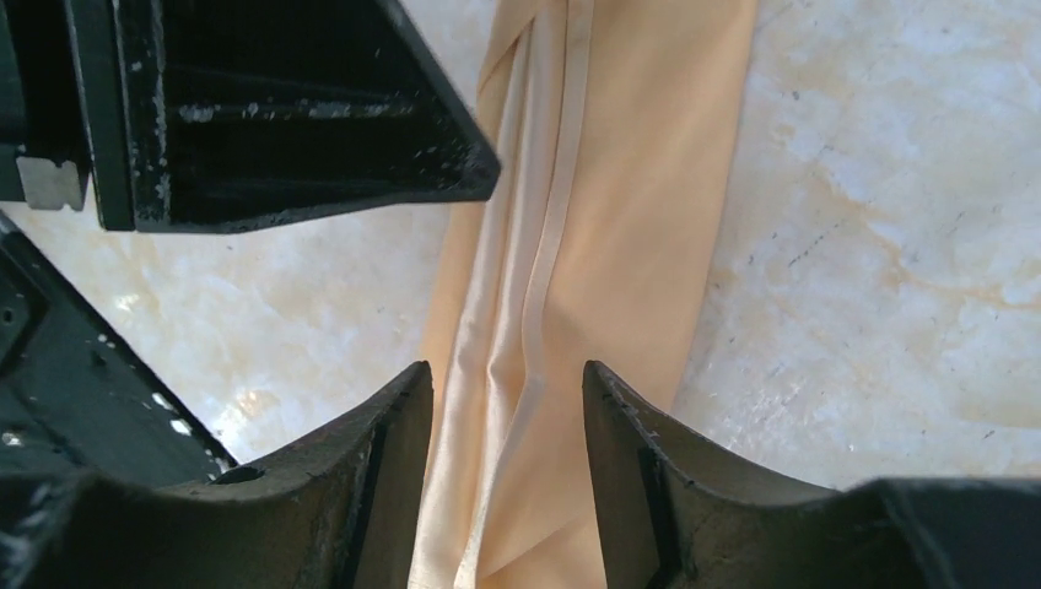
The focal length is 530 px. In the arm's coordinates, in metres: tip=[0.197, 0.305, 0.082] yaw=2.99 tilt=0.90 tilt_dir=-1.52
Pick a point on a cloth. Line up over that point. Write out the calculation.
Cloth: at (568, 287)
Where the gripper would land: (544, 352)
Offset right in the picture: about 0.009 m
Offset up in the picture: about 0.025 m
Picture right, in the arm's axes = (cos(yaw), sin(yaw)) = (cos(2.99), sin(2.99)) = (-0.989, 0.151)
Picture up, in the arm's axes = (-sin(yaw), cos(yaw)) = (-0.151, -0.989)
Move = offset right * picture right + offset up * picture up = 0.009 * (-0.989, 0.151) + 0.025 * (-0.151, -0.989) = (-0.013, -0.023) m
Target = tip + move = (0.197, 0.305) + (-0.013, -0.023) = (0.184, 0.282) m
Distance to move = sqrt((-0.013)^2 + (-0.023)^2) = 0.026 m
Lined up before moving (within 0.02 m)? 0.026 >= 0.02, so no
